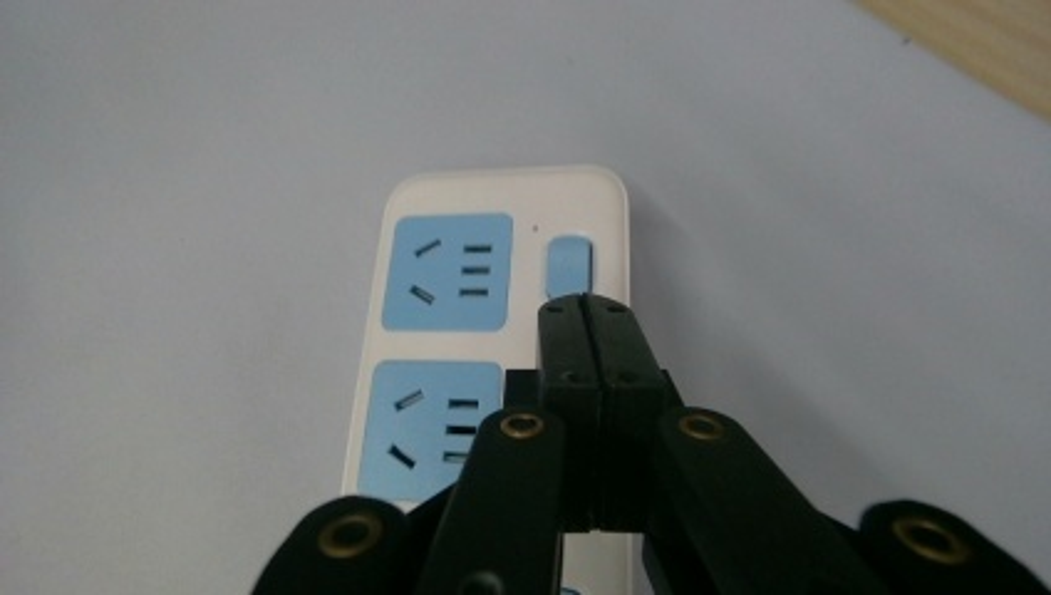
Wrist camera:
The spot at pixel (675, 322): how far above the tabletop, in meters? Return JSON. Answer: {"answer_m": 0.000}
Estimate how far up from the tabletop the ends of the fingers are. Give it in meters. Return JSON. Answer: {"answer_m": 0.051}
